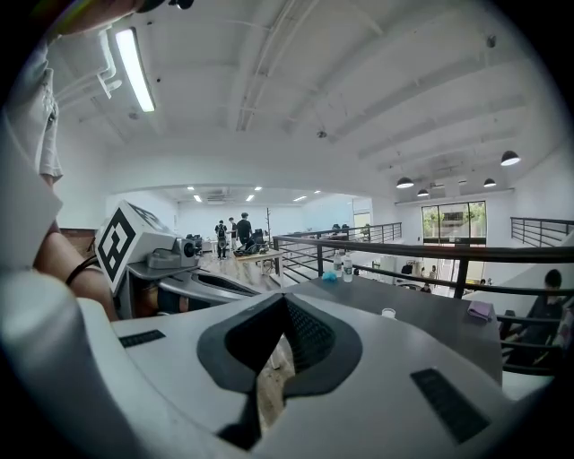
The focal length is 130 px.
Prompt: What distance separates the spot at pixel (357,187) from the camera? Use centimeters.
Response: 458.4 centimeters.

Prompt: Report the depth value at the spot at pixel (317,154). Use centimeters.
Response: 363.9 centimeters.

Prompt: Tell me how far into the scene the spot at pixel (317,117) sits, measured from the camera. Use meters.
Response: 2.572 meters.

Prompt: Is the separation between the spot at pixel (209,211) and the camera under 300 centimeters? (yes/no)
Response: No.

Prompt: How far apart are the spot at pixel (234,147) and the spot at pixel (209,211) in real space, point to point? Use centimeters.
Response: 504.3 centimeters.

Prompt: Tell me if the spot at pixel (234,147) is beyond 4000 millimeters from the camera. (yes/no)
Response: No.

